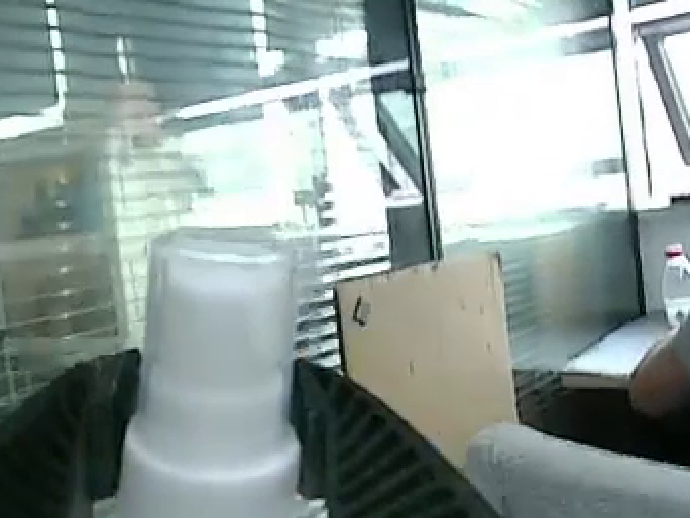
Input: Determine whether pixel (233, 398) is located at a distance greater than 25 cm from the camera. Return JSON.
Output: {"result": false}
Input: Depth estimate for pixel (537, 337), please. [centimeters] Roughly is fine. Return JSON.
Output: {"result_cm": 141}
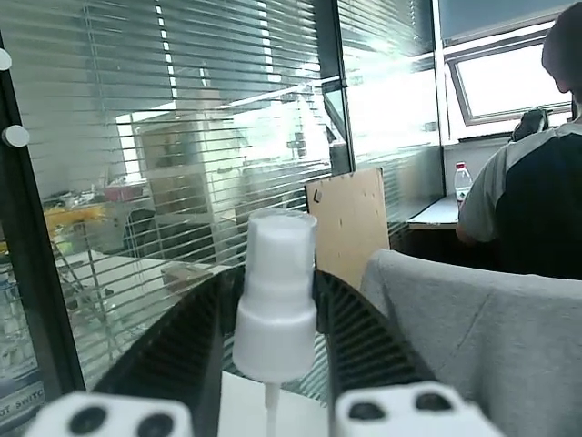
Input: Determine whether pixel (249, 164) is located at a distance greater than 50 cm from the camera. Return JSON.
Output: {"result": true}
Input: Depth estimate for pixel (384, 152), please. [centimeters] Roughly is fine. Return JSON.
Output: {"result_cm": 129}
